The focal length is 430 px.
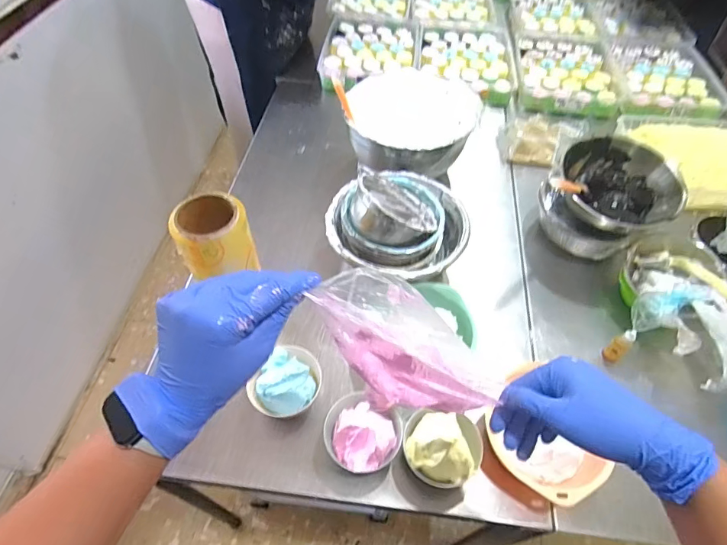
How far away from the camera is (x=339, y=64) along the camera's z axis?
1251 millimetres

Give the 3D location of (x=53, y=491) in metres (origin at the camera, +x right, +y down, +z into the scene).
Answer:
(-0.201, 0.142, 0.284)

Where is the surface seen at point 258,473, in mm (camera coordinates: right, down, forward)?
(-156, 300, 647)

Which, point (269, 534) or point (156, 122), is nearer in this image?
point (269, 534)

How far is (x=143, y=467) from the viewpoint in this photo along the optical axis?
310 millimetres

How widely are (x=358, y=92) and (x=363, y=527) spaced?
3.784ft

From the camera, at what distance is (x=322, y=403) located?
0.723m

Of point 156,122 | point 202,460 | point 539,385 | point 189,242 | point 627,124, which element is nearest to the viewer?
point 539,385

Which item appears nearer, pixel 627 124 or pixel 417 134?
pixel 417 134

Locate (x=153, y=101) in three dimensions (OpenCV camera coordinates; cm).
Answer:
(-76.8, -62.8, 159.1)

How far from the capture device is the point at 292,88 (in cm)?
126.9

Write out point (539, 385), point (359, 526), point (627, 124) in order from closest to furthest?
point (539, 385)
point (627, 124)
point (359, 526)

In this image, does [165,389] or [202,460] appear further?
[202,460]

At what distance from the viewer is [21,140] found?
3.642ft

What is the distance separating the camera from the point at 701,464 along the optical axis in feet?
0.902

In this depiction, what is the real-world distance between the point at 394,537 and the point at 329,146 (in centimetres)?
108.7

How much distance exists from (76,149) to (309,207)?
30.94 inches

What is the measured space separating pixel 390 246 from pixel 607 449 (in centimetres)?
52.0

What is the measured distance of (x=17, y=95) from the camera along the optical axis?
1093mm

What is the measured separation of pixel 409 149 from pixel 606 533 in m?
0.727

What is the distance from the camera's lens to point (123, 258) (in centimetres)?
151.1

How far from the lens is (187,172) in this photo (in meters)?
1.898

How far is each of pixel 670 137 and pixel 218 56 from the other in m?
1.323
